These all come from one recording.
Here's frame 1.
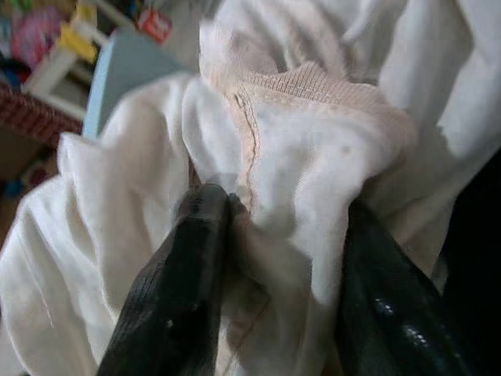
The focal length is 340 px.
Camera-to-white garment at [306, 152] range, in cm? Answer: 7.8 centimetres
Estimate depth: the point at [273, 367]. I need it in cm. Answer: 8.4 centimetres
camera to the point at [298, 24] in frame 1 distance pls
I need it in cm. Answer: 9.8 centimetres
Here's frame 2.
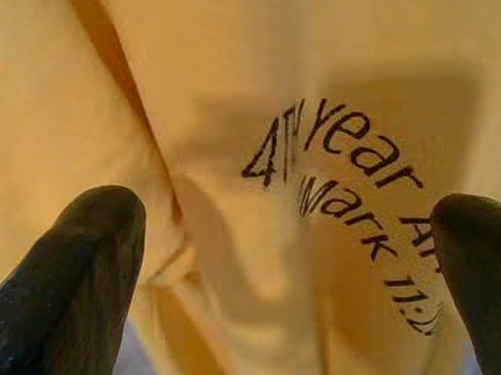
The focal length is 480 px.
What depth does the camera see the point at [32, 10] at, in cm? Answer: 9.9 centimetres
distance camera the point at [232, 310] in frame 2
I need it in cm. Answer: 17.5 centimetres
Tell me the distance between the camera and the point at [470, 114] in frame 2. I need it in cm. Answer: 13.8 centimetres
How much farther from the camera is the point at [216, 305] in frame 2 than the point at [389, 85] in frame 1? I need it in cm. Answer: 8.7 centimetres
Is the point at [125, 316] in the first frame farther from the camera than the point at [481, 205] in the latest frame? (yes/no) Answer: No
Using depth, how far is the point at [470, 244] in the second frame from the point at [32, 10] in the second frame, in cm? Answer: 9.8 centimetres
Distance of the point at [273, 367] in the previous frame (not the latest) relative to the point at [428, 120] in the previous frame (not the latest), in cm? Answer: 7.4 centimetres
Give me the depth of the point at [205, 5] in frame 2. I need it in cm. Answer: 10.1 centimetres
